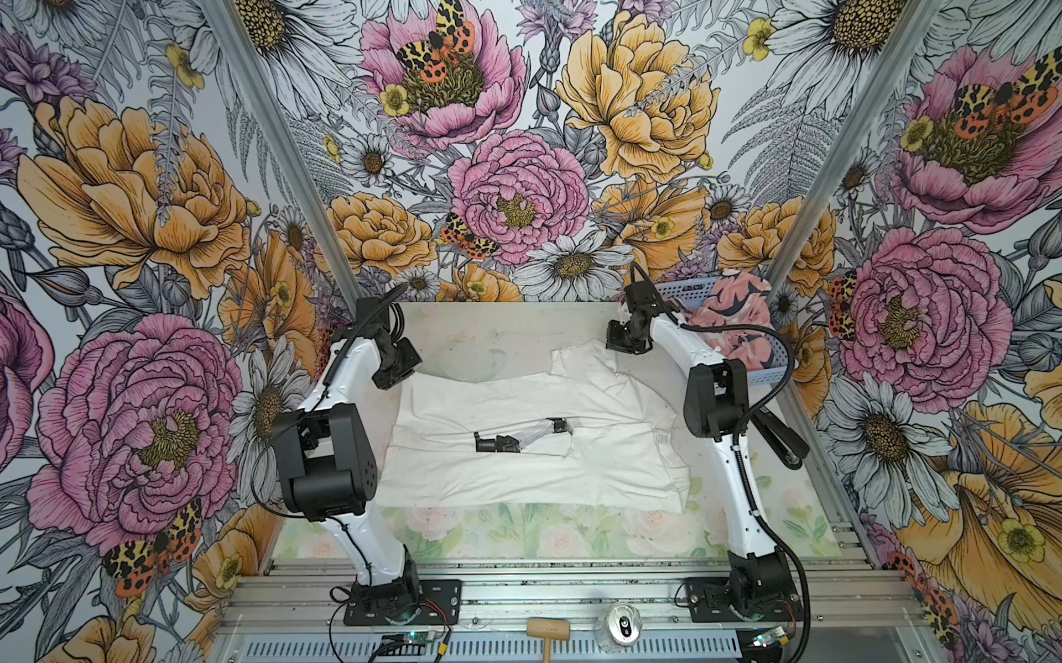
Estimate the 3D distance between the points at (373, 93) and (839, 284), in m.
1.08
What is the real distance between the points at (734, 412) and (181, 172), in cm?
96.9
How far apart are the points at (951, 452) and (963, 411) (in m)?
0.07
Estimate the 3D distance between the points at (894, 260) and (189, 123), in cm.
126.3
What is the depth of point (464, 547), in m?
0.82
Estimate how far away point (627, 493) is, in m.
0.87
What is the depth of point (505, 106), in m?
0.86
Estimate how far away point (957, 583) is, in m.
0.69
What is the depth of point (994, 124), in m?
0.63
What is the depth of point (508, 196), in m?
1.02
